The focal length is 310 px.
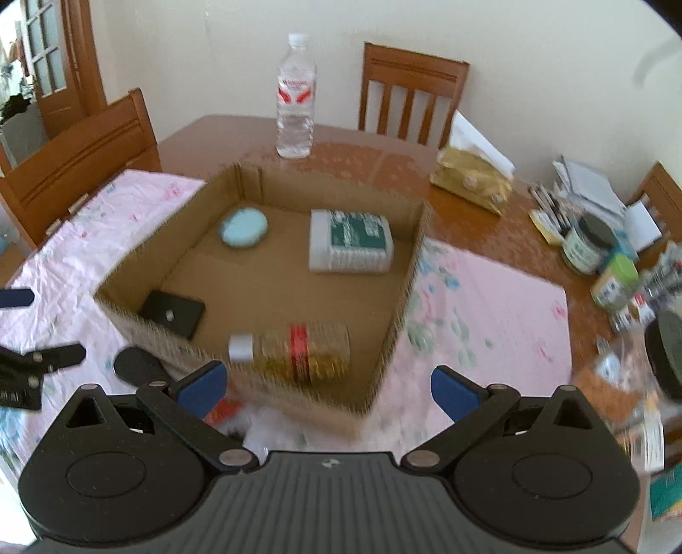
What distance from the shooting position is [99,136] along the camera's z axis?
476mm

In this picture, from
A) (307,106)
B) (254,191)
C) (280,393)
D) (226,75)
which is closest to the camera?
(280,393)

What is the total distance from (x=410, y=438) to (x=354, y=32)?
1274mm

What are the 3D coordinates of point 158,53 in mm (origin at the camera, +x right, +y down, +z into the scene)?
(-875, -1229, 1093)

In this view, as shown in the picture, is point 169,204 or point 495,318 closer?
point 495,318

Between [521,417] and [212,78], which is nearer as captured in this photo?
[521,417]

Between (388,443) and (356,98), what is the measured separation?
125.9 cm

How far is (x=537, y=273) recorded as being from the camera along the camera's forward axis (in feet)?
1.229

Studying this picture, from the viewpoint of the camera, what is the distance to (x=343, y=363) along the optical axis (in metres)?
0.231

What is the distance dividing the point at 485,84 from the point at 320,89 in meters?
0.662

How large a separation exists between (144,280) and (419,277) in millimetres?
300

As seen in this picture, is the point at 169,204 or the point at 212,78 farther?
the point at 212,78

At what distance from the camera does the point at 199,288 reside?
1.032 ft

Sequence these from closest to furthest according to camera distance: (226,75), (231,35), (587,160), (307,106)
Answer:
(307,106), (587,160), (231,35), (226,75)

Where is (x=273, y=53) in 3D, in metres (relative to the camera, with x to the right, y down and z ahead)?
(-0.235, -1.001, 1.030)

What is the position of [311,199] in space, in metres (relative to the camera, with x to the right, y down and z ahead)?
(-0.022, -0.114, 0.377)

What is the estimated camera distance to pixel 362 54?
95.4 cm

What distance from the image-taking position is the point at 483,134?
103.6 centimetres

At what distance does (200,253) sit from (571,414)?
36.3cm

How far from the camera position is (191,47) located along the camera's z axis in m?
1.061

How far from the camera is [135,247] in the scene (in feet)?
0.868

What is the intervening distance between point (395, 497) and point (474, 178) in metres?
0.489

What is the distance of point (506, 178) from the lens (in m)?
0.412
